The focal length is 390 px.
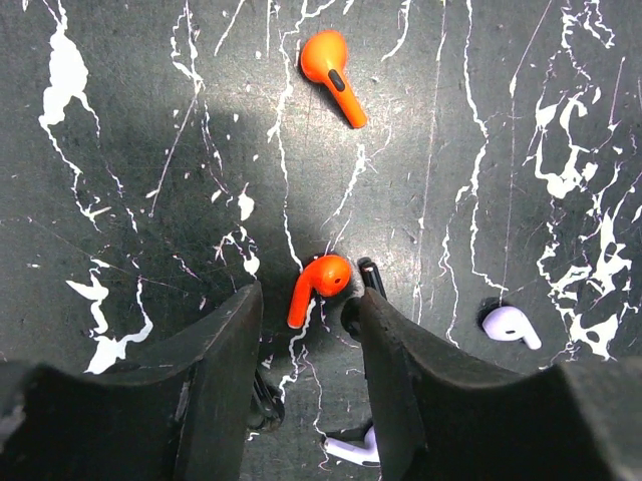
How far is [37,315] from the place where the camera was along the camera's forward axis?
0.137 metres

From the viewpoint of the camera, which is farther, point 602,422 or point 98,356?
point 98,356

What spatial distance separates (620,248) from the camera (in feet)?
0.589

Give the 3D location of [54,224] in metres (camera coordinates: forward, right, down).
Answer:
(0.131, -0.087, -0.006)

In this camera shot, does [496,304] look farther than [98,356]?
Yes

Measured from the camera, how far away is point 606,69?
15.7 centimetres

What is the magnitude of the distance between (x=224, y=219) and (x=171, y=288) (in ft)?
0.105

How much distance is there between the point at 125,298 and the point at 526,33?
178 mm

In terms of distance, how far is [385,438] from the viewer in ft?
0.304

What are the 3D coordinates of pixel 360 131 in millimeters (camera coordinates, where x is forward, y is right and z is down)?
(143, 17, -41)

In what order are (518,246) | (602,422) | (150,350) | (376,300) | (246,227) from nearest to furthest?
(602,422)
(150,350)
(376,300)
(246,227)
(518,246)

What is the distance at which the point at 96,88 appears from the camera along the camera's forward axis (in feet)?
0.406

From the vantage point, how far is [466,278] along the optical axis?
16.7 centimetres

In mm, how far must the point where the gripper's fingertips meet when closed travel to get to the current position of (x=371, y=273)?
26

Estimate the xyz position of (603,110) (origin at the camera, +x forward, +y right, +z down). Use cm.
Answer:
(16.1, 12.0, -5.5)

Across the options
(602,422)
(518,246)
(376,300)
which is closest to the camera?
(602,422)

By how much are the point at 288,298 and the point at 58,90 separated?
0.104 meters

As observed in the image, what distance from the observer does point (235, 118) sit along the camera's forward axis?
0.440 feet

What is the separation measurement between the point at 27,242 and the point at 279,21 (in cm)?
11.2

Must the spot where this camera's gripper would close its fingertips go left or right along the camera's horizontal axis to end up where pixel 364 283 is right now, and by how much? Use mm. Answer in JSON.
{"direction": "right", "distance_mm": 22}

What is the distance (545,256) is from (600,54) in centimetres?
8.4

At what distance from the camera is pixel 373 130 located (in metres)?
0.144

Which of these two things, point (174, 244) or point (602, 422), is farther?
point (174, 244)

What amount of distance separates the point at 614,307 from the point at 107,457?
0.724 ft

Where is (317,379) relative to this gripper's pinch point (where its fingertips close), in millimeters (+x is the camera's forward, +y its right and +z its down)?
(16, 3, 38)

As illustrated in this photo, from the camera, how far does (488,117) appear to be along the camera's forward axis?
0.152 m

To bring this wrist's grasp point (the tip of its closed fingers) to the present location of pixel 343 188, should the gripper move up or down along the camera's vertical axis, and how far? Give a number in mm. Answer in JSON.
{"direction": "up", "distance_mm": 39}
